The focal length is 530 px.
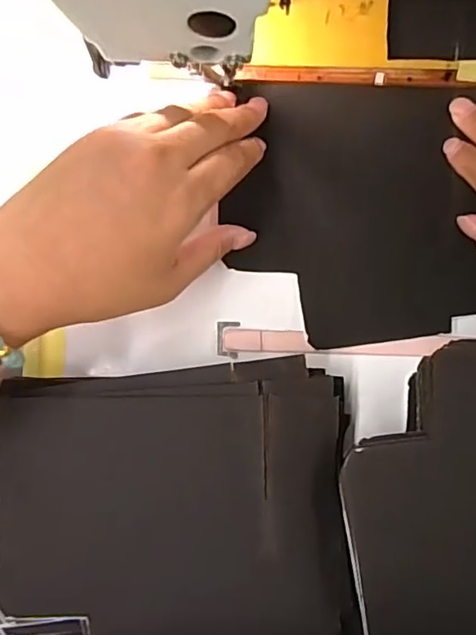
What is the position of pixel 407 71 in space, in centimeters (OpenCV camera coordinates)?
(9.7, -13.8, 30.5)

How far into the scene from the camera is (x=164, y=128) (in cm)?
25.7

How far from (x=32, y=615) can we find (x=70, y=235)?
0.187 m

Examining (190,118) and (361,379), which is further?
(361,379)

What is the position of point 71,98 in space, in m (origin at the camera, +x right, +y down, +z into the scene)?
(-0.115, -0.153, 0.398)

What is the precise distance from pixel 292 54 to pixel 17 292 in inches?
7.98

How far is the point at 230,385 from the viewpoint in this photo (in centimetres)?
26.5

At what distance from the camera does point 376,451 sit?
0.838 feet

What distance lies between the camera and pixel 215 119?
0.888ft

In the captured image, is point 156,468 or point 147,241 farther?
point 156,468

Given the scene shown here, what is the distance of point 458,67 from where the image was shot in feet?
0.989

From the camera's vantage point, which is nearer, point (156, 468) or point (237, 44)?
point (237, 44)

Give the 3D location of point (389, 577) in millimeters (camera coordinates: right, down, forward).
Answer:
(75, 129, 247)

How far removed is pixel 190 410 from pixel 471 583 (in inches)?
6.47

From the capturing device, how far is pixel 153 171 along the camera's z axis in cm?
24.0

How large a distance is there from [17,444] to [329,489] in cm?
16.1

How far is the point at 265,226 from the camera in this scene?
30.9cm

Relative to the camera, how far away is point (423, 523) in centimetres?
25.2

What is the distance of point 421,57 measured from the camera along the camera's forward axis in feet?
1.003

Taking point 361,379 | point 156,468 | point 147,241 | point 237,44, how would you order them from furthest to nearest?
point 361,379
point 156,468
point 147,241
point 237,44

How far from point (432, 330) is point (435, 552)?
12.0 cm

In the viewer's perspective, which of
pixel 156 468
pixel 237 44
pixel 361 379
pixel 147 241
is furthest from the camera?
pixel 361 379

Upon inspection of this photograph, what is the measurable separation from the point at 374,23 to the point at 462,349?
0.624ft
